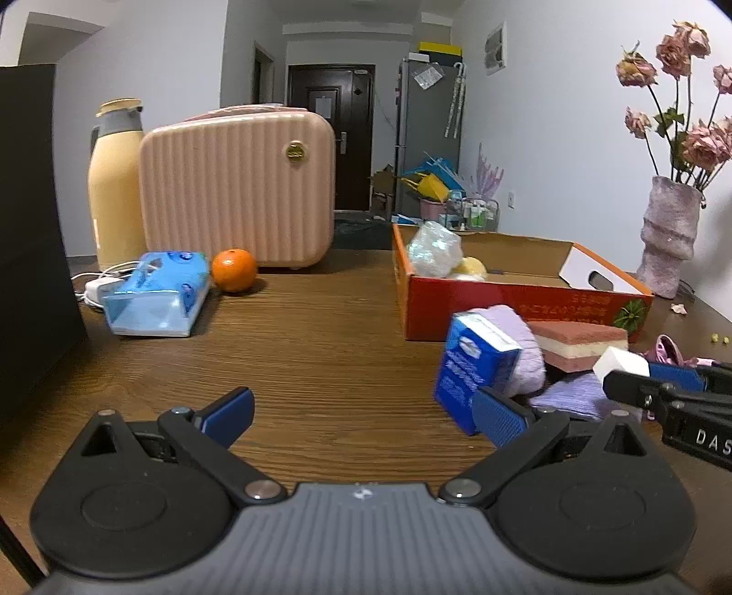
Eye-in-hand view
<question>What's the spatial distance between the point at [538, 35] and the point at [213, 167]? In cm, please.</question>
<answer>176.3 centimeters</answer>
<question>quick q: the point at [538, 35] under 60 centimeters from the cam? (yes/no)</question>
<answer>no</answer>
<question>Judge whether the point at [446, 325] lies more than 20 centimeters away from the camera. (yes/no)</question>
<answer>yes</answer>
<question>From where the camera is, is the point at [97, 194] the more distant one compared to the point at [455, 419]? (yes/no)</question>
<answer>yes</answer>
